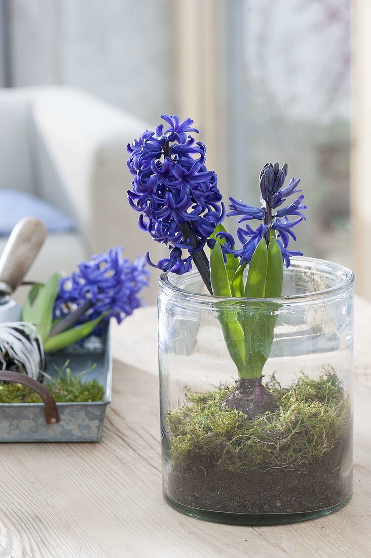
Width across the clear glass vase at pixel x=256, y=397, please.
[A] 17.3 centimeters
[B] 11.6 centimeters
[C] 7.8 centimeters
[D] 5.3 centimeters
A
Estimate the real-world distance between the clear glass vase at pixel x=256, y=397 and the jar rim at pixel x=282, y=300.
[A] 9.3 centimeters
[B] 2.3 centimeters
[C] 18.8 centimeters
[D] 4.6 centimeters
A
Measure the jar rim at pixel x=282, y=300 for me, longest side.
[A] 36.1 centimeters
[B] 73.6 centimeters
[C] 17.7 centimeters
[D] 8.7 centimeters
C
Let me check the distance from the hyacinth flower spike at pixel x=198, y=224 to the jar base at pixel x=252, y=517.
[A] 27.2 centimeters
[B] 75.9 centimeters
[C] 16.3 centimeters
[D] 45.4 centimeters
A
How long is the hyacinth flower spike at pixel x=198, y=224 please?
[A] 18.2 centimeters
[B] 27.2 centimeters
B
